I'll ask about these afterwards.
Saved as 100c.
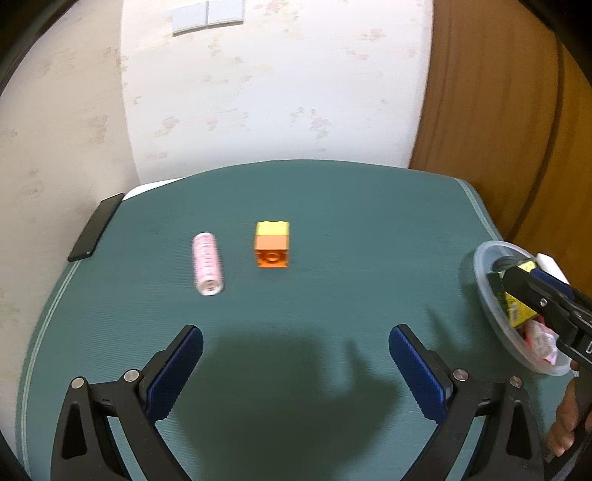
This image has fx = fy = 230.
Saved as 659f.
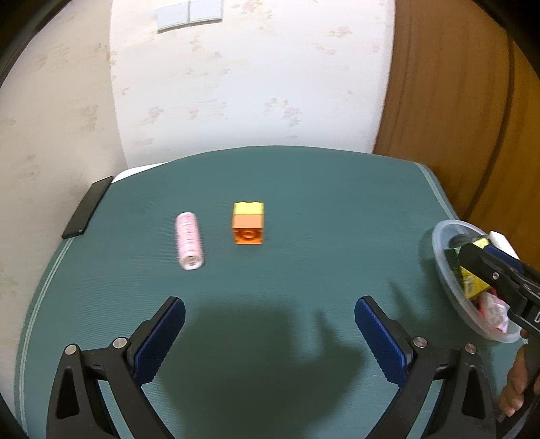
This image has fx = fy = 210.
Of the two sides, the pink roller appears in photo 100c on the left.
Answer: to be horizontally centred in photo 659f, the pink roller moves right.
